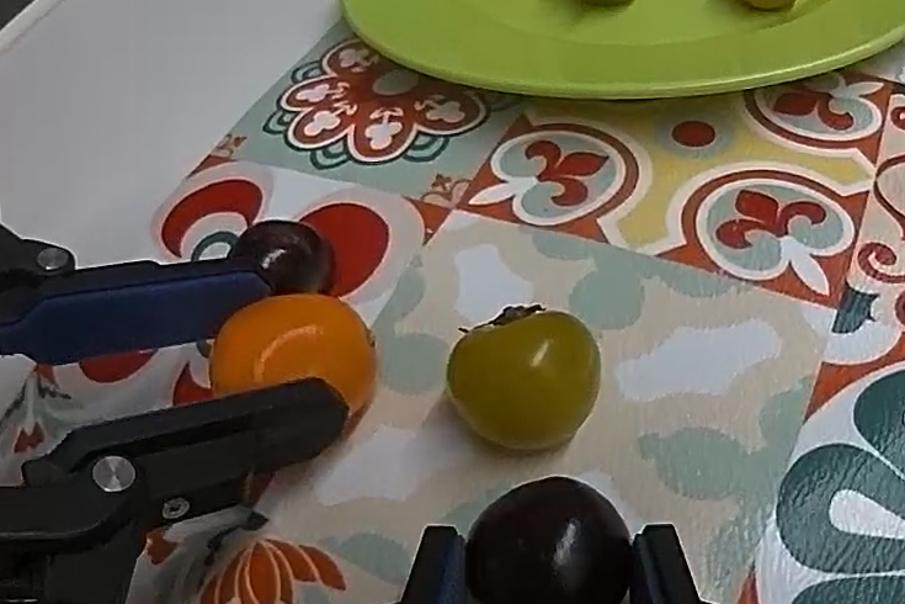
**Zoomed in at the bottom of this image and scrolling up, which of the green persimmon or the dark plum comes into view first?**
the dark plum

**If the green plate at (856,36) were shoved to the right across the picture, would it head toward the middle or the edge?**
the edge

